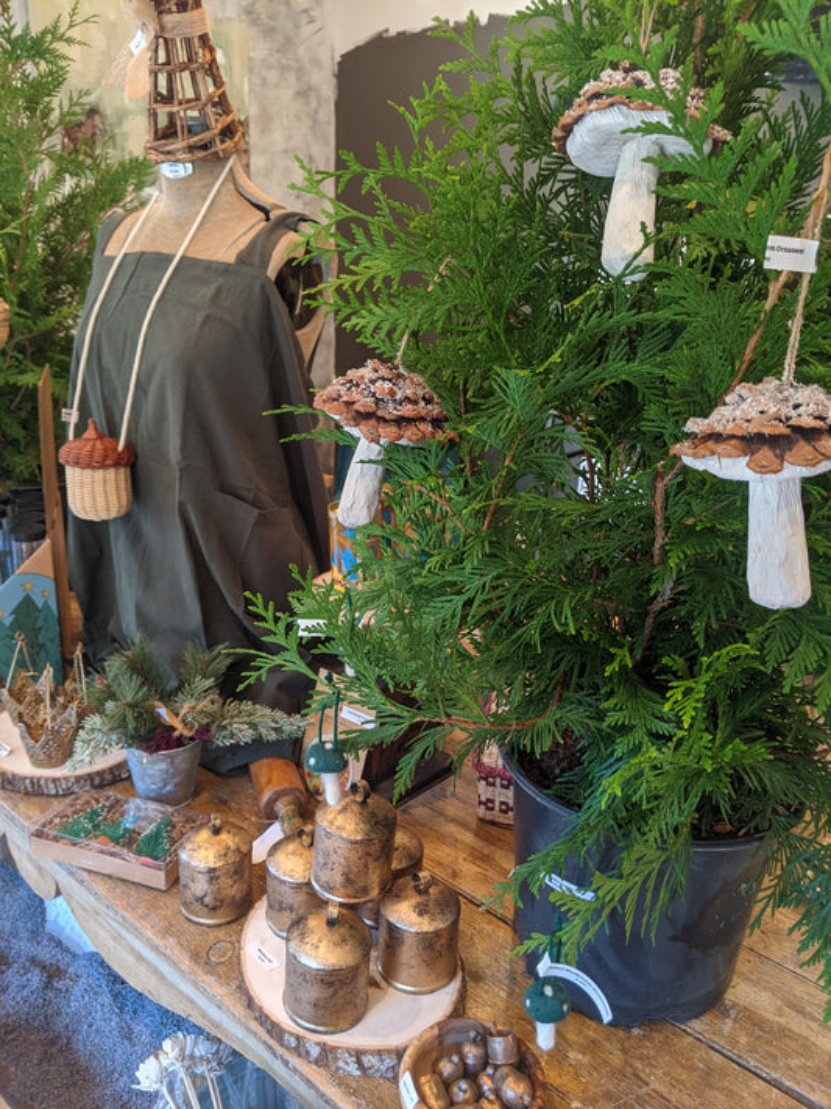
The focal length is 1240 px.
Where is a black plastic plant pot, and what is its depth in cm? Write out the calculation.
Location: (678, 933)
Endpoints: (516, 849), (731, 967)
Apparent size = √((731 - 516)² + (967 - 849)²) = 245 px
Real size ≈ 24.3 cm
Depth = focal length × real size / apparent size = 1240 × 24.3 / 245 = 123.0 cm
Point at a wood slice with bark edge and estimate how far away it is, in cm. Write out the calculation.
Location: (339, 1044)
Endpoints: (242, 977), (413, 1038)
Apparent size = √((413 - 242)² + (1038 - 977)²) = 182 px
Real size ≈ 18.6 cm
Depth = focal length × real size / apparent size = 1240 × 18.6 / 182 = 126.7 cm
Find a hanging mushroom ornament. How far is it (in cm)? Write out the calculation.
Location: (625, 153)
Endpoints: (625, 63), (630, 278)
Apparent size = √((630 - 625)² + (278 - 63)²) = 215 px
Real size ≈ 17.6 cm
Depth = focal length × real size / apparent size = 1240 × 17.6 / 215 = 101.5 cm
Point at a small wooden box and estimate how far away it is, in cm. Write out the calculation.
Location: (116, 836)
Endpoints: (31, 829), (203, 822)
Apparent size = √((203 - 31)² + (829 - 822)²) = 172 px
Real size ≈ 21.1 cm
Depth = focal length × real size / apparent size = 1240 × 21.1 / 172 = 152.1 cm
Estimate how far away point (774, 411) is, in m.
0.910
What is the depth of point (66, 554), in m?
1.870
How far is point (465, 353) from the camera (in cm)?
111.1
